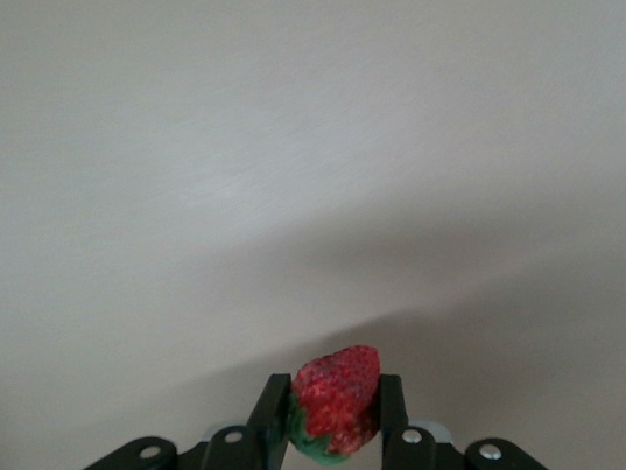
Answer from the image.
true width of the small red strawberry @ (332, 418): 2.7 cm.
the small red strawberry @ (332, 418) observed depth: 13.6 cm.
